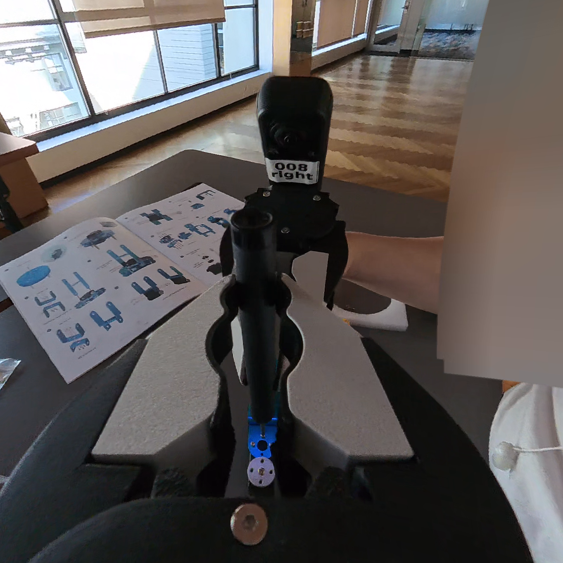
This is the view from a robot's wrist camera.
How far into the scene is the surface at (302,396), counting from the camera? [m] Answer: 0.075 m
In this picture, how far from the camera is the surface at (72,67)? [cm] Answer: 320.7 cm
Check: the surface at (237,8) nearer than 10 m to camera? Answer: Yes
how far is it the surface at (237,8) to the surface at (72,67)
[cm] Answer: 305.3 cm
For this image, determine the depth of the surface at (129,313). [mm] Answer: 389 mm
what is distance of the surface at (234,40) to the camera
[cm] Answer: 528.5 cm
